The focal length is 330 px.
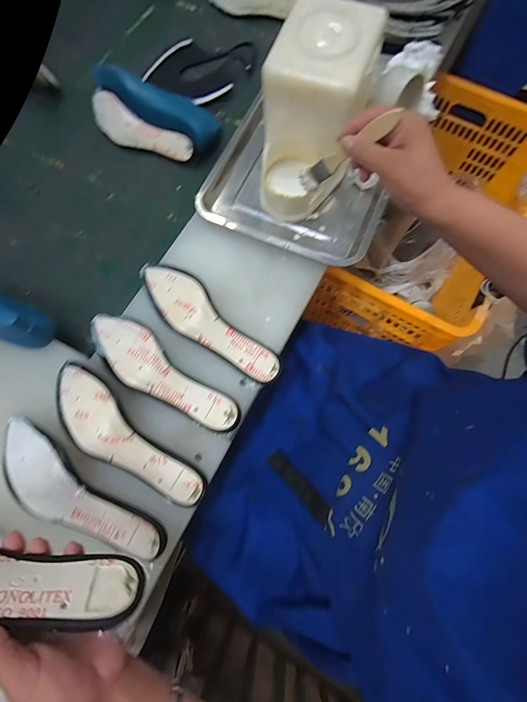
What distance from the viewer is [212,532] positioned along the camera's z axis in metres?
0.484

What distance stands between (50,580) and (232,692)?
2.105ft

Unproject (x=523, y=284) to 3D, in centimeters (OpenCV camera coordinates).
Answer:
(27.7, -7.1, 34.9)

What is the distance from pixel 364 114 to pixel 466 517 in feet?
1.228

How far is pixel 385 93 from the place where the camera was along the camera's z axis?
0.540 metres

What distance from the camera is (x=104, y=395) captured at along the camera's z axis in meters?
0.427

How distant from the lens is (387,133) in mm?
335

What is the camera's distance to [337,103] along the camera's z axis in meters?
0.428

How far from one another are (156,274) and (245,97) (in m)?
0.499

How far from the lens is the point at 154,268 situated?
0.525 metres

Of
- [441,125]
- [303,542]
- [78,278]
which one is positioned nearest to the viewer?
[303,542]

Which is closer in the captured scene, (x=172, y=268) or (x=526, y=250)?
(x=526, y=250)

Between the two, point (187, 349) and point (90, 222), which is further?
point (90, 222)

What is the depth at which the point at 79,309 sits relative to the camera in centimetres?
55.6

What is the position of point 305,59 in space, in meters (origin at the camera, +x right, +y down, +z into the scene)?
(0.053, -0.373, 0.420)

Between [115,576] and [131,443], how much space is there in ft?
0.529

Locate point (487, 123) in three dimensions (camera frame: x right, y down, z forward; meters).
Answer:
(0.573, -0.581, 0.838)

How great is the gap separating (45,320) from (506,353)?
1519mm

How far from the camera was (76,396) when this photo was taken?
0.436 metres

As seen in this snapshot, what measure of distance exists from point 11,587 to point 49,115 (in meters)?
0.859

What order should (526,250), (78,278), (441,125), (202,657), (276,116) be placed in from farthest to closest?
(441,125) → (202,657) → (78,278) → (276,116) → (526,250)

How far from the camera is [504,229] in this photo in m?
0.332

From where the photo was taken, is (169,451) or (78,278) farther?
(78,278)
